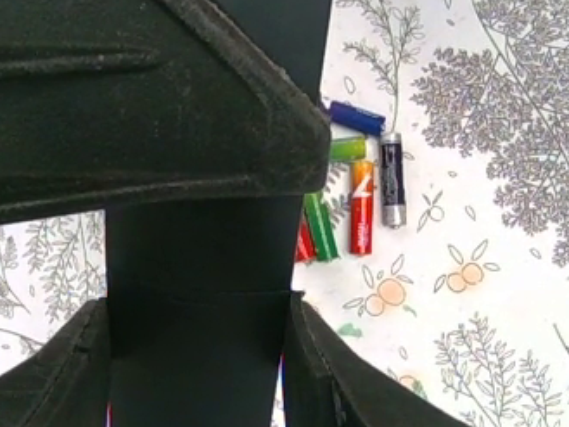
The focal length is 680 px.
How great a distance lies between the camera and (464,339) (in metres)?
0.32

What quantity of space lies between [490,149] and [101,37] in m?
0.25

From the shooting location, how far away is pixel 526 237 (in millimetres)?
317

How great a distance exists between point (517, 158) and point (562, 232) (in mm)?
38

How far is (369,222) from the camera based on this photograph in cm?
31.7

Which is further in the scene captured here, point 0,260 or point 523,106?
point 0,260

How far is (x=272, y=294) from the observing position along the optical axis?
140 millimetres

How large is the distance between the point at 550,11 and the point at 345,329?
0.17 m

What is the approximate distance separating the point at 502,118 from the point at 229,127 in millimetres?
237

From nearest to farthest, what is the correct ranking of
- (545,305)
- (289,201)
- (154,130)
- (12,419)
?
(12,419)
(154,130)
(289,201)
(545,305)

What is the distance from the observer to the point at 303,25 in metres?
0.12

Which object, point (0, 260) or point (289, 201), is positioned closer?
point (289, 201)

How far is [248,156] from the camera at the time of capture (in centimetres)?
11.4

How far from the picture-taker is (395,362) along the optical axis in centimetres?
32.1

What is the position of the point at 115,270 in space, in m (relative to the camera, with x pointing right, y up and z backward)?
(-0.035, -0.012, -0.137)

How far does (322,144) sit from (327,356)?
0.04 meters

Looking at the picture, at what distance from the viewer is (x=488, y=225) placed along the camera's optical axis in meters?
0.32

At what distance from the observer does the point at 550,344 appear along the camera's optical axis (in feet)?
1.03

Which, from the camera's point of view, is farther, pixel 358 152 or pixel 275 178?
pixel 358 152

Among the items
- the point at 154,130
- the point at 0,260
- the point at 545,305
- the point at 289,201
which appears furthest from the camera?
the point at 0,260

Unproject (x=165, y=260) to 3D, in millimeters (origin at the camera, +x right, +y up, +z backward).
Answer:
(-23, -9, -130)

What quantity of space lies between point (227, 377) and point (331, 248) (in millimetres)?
180

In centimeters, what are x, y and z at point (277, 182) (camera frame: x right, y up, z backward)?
(-0.1, 0.5, -11.8)
